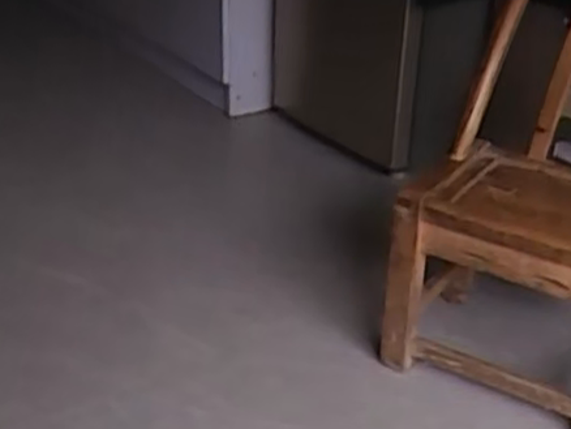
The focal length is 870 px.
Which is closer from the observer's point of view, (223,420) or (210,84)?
(223,420)

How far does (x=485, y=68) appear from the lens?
126.5 centimetres

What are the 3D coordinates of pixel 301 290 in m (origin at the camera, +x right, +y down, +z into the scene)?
(0.033, 0.148, 1.689)

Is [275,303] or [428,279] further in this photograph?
[275,303]

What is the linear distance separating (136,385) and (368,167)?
88.4 cm

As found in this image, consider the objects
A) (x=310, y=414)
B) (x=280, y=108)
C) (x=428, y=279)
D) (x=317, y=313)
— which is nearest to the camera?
(x=310, y=414)

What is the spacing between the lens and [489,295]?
157.6cm

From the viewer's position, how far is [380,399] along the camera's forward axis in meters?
1.32

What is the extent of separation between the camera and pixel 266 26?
2107mm

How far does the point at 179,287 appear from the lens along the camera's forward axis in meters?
1.50

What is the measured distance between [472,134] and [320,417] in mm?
503

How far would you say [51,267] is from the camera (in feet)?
5.72

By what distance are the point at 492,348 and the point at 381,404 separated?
44.2 cm

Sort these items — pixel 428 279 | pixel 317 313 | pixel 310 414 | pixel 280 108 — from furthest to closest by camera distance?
pixel 280 108 → pixel 317 313 → pixel 428 279 → pixel 310 414

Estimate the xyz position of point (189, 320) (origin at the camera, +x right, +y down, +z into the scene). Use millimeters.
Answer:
(-161, 179, 1478)

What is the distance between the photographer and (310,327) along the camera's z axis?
158.1 centimetres

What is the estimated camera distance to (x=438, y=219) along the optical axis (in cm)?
127.7

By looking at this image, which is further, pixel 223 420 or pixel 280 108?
pixel 280 108

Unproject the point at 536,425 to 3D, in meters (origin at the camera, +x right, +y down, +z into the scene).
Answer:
(0.389, 0.328, 1.306)

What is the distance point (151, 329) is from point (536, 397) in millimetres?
653

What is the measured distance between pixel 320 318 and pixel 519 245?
523 mm

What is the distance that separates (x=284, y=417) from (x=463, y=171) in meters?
0.48

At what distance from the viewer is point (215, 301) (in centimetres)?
152.3
